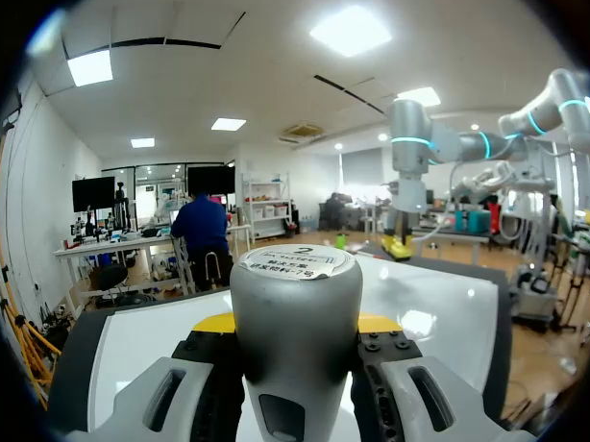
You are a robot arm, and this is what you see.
**Compute the depth of the probe @ column 293, row 306 in camera coordinates. (Unit: centimeters)**
7 cm

**Give me the range from the camera to point column 259, row 376.
(a) 4 cm (b) 7 cm (c) 2 cm**
b

**How far away does point column 233, row 120 sit from the point where this was shot?
(a) 345 cm (b) 745 cm (c) 1608 cm (d) 160 cm**
a

